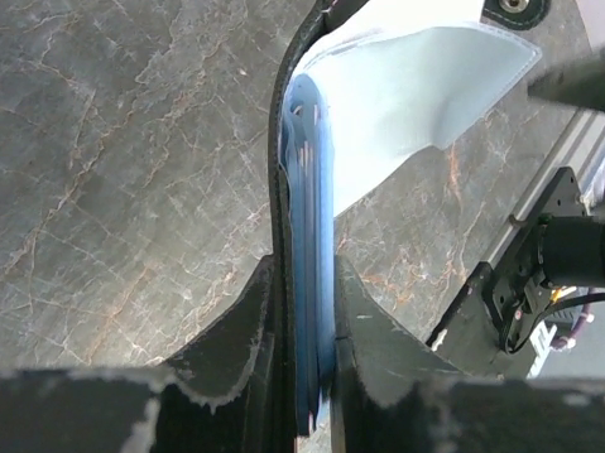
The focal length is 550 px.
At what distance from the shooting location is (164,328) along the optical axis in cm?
25.8

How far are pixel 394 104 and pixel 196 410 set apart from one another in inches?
4.46

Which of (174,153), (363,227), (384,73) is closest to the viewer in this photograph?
(384,73)

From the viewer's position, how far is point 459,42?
13.0 cm

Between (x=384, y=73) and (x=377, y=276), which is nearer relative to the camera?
(x=384, y=73)

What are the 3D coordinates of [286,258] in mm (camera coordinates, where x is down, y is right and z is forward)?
(6, -3, 103)

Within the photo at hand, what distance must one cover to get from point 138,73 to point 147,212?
64mm

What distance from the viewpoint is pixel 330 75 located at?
12.1 cm

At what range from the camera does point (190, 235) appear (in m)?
0.267

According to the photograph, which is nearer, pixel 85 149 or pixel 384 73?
pixel 384 73

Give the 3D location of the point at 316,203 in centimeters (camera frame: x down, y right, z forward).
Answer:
(-0.4, 0.3, 10.0)

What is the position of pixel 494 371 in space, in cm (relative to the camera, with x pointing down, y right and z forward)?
(11.7, 15.5, 44.2)

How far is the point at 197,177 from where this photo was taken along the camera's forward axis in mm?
270

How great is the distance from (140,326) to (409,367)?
196 millimetres

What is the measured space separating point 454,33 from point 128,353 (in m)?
0.193

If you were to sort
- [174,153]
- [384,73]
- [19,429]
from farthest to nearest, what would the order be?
[174,153]
[384,73]
[19,429]

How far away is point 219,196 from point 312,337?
0.193 metres

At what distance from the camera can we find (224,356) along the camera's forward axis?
0.083 m

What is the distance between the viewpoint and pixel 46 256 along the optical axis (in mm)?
224

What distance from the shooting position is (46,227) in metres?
0.224

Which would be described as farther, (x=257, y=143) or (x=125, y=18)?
(x=257, y=143)

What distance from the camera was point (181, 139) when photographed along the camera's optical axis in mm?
264

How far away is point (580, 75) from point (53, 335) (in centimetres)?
22.4
